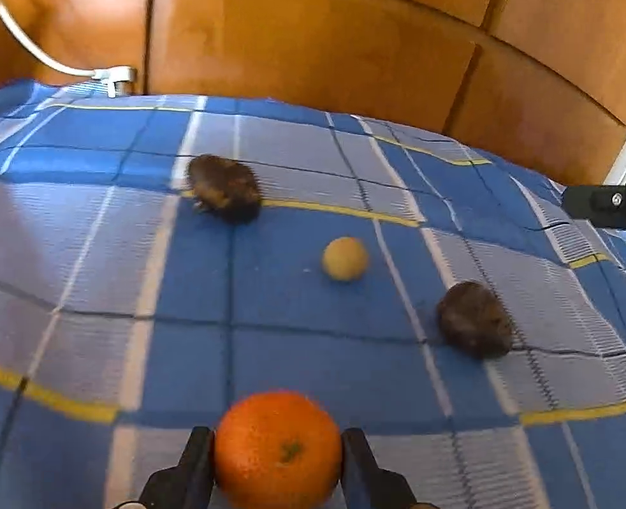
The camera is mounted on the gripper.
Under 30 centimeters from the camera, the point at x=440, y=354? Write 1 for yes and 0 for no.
1

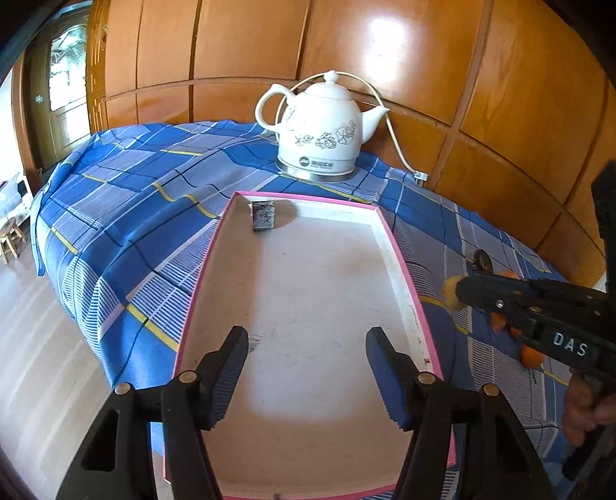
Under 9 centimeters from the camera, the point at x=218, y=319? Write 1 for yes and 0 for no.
0

